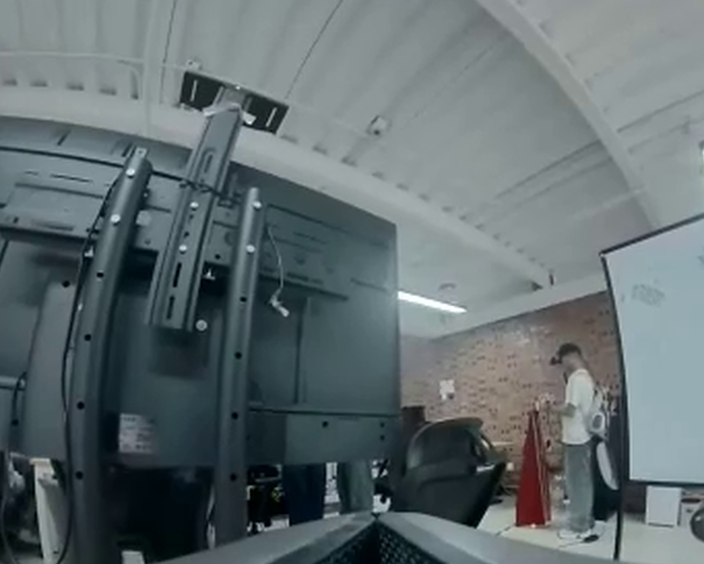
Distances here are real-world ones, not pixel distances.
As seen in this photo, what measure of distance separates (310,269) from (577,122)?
2075 millimetres

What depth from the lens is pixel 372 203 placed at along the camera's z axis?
2.353 m

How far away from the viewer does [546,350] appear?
10.378 ft

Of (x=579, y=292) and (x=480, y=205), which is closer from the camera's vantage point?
(x=480, y=205)

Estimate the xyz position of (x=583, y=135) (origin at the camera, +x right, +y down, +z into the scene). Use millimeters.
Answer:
(1442, -1043, 1729)

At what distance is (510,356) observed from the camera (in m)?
3.461

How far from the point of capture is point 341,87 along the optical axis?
1724 millimetres

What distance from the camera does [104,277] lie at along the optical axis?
14.61 inches

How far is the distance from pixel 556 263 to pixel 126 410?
384.2cm

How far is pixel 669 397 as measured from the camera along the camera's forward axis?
2.025 feet

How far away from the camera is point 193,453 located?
15.90 inches

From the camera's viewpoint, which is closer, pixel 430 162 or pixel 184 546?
pixel 184 546

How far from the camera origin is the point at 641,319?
0.770m

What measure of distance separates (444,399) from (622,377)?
136.02 inches

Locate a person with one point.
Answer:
[577, 445]

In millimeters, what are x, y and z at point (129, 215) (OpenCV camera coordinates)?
(-326, -112, 426)

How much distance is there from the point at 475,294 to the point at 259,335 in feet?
12.268

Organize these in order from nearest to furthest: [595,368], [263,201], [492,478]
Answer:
[263,201] → [492,478] → [595,368]
